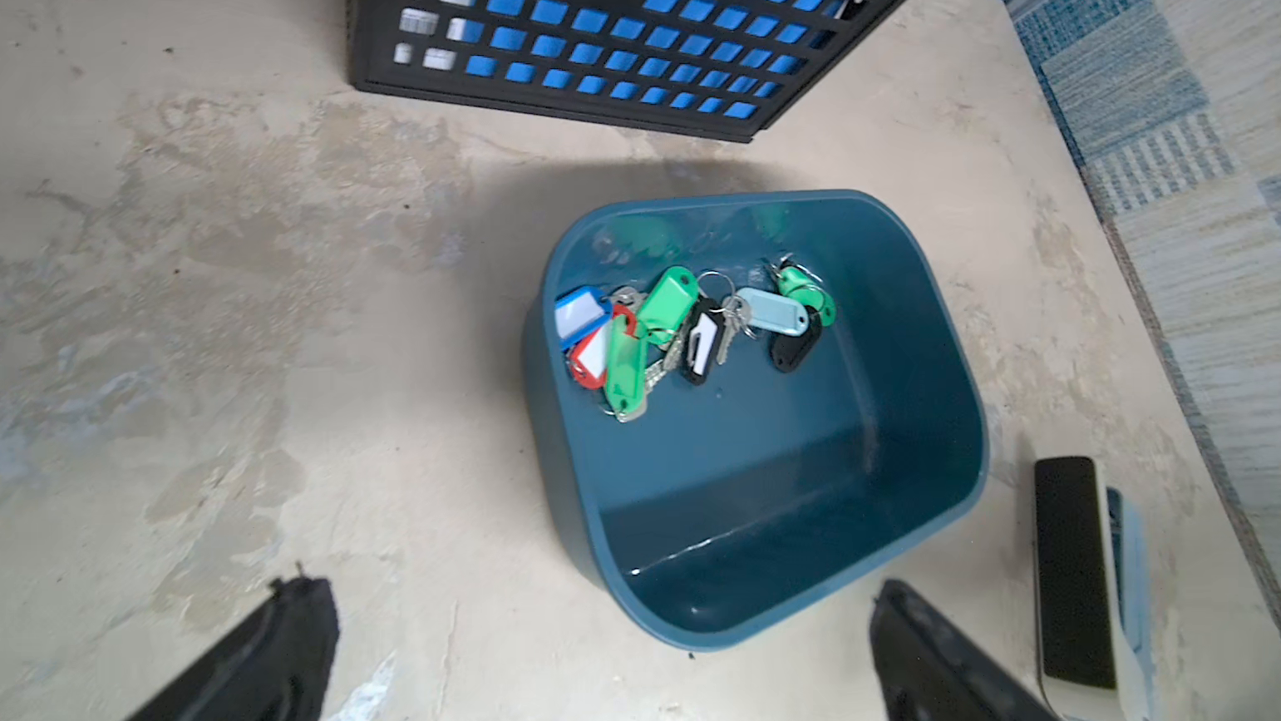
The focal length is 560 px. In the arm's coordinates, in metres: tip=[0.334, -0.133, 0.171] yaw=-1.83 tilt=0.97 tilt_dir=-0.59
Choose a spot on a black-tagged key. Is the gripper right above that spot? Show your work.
Black-tagged key: pixel (707, 320)
Spot straight below the gripper: (435, 579)
Gap right in the picture ≈ 0.130 m
Gap up in the picture ≈ 0.120 m
Picture right, in the arm's axes = (cos(yaw), sin(yaw)) = (cos(-1.83), sin(-1.83)) = (-0.256, -0.967)
Picture up, in the arm's axes = (-sin(yaw), cos(yaw)) = (0.967, -0.256)
Move = gap right × picture right + gap up × picture up = 0.130 × (-0.256, -0.967) + 0.120 × (0.967, -0.256) = (0.083, -0.156) m
Goal = tip + move = (0.334, -0.133) + (0.083, -0.156) = (0.417, -0.289) m
Length of the move = √(0.083² + (-0.156)²) = 0.177 m
Lined up (within 0.02 m)? 0.177 ≥ 0.02, so no
